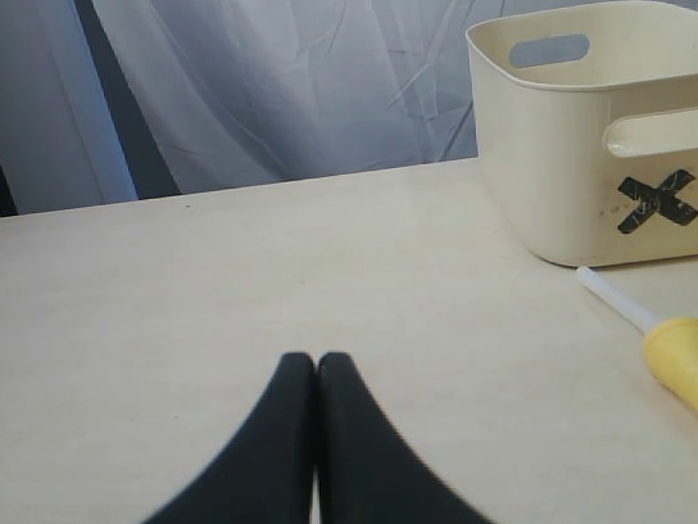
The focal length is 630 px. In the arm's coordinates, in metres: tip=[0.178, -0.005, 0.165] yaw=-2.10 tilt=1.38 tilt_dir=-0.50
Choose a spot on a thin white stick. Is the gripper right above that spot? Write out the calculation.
Thin white stick: at (597, 283)
Where the gripper would land: below the picture
Gap right in the picture ≈ 0.176 m
Gap up in the picture ≈ 0.278 m
Picture right, in the arm's axes = (cos(yaw), sin(yaw)) = (cos(-2.10), sin(-2.10)) = (-0.505, -0.863)
Picture up, in the arm's axes = (-sin(yaw), cos(yaw)) = (0.863, -0.505)
Move = gap right × picture right + gap up × picture up = 0.176 × (-0.505, -0.863) + 0.278 × (0.863, -0.505) = (0.151, -0.292) m
Goal = tip + move = (0.178, -0.005) + (0.151, -0.292) = (0.329, -0.297) m
Distance to move = √(0.151² + (-0.292)²) = 0.329 m
Lined up (within 0.02 m)? 0.329 ≥ 0.02, so no
